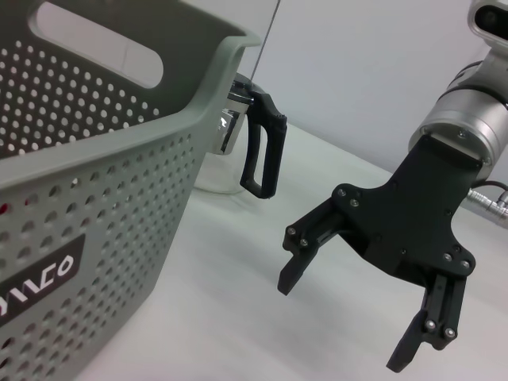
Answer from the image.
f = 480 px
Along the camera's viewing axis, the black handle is 49 centimeters out.
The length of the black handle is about 11 centimeters.
